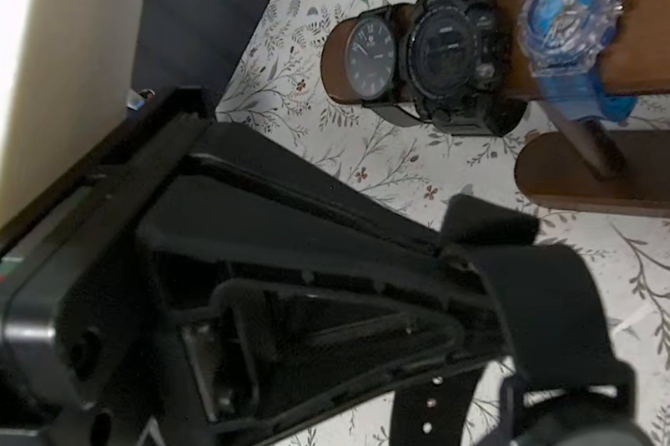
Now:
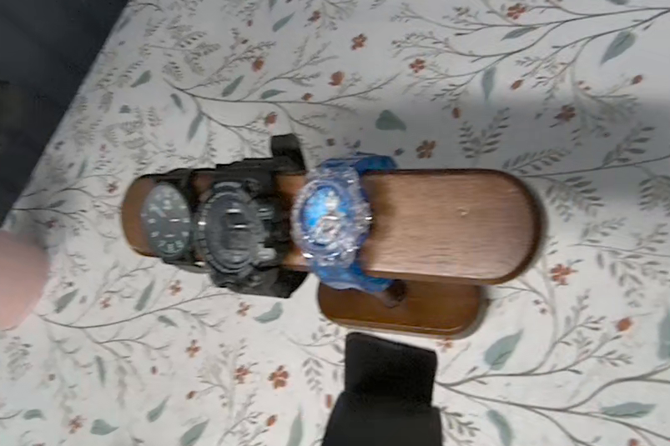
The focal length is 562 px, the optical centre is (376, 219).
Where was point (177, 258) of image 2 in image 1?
[381, 101]
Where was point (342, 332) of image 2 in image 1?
[538, 211]
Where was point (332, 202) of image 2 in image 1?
out of view
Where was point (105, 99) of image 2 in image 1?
[294, 4]
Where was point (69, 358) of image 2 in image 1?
hidden
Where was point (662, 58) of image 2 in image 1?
out of view
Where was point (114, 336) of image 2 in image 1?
hidden
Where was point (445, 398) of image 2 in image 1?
out of view
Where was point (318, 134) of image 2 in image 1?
hidden
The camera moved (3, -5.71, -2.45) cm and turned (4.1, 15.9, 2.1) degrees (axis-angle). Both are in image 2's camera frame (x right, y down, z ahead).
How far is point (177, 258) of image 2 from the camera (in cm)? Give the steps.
In image 1: (381, 101)
Lens distortion: small, but non-square pixels can throw off triangulation
Estimated depth ≈ 31.3 cm
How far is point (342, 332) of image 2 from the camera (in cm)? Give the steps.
In image 1: (538, 211)
Lens distortion: small, but non-square pixels can throw off triangulation
Estimated depth ≈ 41.7 cm
